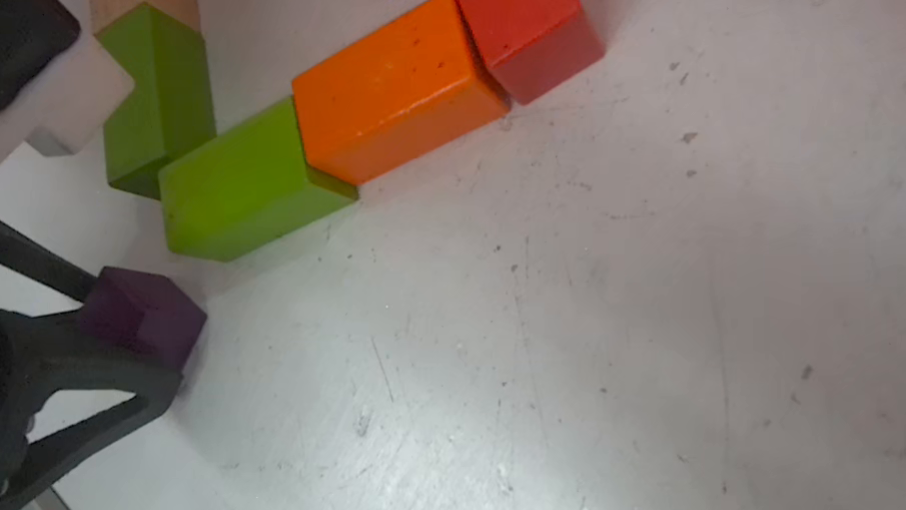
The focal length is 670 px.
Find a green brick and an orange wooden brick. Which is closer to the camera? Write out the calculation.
Green brick: at (243, 189), depth ≈ 22.4 cm
Orange wooden brick: at (403, 89), depth ≈ 20.1 cm
Depths: 20.1 < 22.4
Closer: orange wooden brick
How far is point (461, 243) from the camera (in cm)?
21.5
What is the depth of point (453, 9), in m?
0.20
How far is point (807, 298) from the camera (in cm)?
17.1
